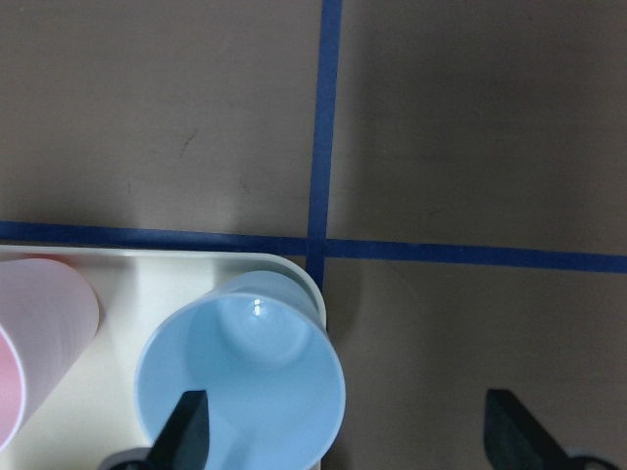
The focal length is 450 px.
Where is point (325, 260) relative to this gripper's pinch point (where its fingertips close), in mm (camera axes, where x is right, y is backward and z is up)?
(-7, -85, 44)

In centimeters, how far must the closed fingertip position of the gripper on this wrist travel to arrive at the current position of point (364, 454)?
12.4

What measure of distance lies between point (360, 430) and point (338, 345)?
0.173ft

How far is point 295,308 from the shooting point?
0.170 metres

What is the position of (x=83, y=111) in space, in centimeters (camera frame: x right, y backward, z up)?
(-11.9, -23.2, 6.4)

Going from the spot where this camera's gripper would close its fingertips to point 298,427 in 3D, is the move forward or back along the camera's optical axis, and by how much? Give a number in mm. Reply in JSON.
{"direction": "forward", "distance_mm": 34}

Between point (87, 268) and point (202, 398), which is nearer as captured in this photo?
point (202, 398)

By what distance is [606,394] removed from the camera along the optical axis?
0.258m

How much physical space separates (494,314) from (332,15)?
180mm

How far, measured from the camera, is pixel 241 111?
233 mm

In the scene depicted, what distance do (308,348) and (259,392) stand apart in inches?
1.32

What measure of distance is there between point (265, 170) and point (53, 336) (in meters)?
0.123

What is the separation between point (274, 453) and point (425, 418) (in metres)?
0.109

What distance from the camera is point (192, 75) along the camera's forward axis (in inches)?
9.05

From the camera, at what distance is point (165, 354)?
0.185m

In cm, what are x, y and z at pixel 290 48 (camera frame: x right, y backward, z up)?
(-1.3, -22.8, 9.5)

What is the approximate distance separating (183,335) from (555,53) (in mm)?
229

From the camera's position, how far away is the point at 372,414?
259 mm

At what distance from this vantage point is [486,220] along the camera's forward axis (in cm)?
24.3

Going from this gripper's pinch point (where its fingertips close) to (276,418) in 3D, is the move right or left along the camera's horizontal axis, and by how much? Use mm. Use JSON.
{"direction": "left", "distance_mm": 30}

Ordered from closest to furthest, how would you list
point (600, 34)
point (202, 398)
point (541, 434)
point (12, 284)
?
point (541, 434)
point (202, 398)
point (12, 284)
point (600, 34)

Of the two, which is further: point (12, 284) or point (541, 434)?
point (12, 284)

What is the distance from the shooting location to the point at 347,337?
0.252 m

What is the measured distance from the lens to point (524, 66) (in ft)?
0.758

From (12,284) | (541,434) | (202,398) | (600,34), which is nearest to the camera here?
(541,434)

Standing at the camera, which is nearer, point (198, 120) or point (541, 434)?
point (541, 434)

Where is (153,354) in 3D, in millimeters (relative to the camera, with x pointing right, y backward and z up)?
(-62, -173, -45)
